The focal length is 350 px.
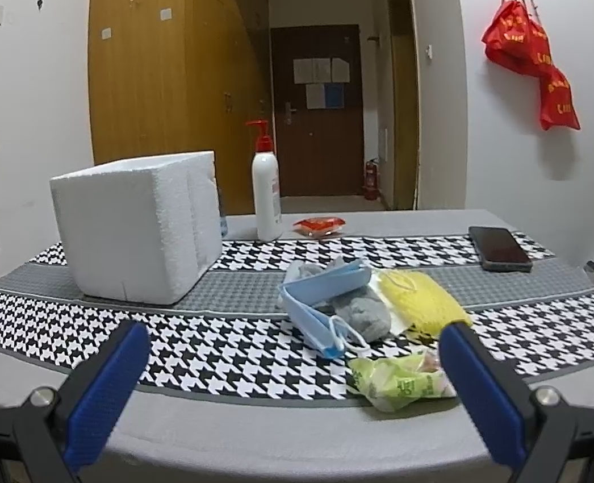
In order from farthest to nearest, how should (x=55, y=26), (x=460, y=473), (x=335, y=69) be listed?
(x=335, y=69), (x=55, y=26), (x=460, y=473)

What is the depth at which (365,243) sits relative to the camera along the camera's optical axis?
1.829 ft

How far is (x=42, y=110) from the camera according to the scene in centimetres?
117.8

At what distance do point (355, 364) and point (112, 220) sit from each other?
0.300m

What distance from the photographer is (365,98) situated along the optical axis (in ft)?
12.248

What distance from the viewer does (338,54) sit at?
358.3 cm

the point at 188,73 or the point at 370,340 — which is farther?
the point at 188,73

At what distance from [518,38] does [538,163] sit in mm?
589

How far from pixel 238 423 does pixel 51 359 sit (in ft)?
0.702

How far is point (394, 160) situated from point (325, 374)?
2.887 m

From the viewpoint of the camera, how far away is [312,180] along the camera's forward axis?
162.53 inches

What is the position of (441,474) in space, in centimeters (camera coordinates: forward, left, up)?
(17.4, -9.3, -15.3)

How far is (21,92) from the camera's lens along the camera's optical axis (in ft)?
3.346

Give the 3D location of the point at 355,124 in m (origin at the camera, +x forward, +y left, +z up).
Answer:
(3.853, -0.688, 1.351)

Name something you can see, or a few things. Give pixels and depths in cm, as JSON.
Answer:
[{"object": "red bags", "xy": [532, 57], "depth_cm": 105.9}, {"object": "wall", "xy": [509, 108], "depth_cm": 125.3}]

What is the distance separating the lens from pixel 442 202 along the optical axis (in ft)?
5.732

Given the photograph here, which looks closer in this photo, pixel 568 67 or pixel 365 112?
pixel 568 67

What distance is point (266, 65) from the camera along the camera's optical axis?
3463 millimetres
